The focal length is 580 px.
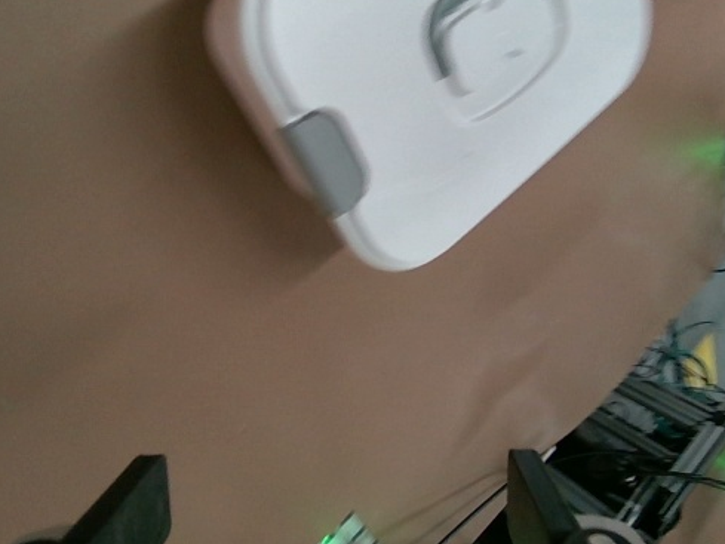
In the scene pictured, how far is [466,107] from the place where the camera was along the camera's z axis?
385 mm

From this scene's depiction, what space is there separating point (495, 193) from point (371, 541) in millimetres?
506

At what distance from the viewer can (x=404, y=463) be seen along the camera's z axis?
2.344 ft

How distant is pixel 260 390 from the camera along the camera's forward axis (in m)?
0.558

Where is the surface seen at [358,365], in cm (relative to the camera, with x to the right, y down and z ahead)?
(-0.4, 9.9, 61.8)

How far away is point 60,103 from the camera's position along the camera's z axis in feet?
1.267

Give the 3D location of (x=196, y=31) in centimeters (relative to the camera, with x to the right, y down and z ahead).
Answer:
(-12.2, -17.7, 41.7)

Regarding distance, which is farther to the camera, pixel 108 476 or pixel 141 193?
pixel 108 476

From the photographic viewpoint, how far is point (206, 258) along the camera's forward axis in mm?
483

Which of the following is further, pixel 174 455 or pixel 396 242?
pixel 174 455

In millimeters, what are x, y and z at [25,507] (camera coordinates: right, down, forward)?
(-267, 187, 469)

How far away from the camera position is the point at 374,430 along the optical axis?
0.665 meters

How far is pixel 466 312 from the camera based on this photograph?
68.8 centimetres

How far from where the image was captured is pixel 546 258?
2.430ft

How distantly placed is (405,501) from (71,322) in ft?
1.575

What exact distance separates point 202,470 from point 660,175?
73.5cm

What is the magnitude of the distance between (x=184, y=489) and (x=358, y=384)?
0.649ft

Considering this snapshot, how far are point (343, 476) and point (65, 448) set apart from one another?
302 mm

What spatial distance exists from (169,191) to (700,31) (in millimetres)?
756

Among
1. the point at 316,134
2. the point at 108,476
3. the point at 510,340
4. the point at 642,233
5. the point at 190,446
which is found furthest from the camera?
the point at 642,233

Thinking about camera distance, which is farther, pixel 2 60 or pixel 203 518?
pixel 203 518

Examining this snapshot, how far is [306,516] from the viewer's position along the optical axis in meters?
0.649

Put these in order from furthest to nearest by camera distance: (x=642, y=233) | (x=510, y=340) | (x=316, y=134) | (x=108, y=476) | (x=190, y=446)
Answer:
1. (x=642, y=233)
2. (x=510, y=340)
3. (x=190, y=446)
4. (x=108, y=476)
5. (x=316, y=134)
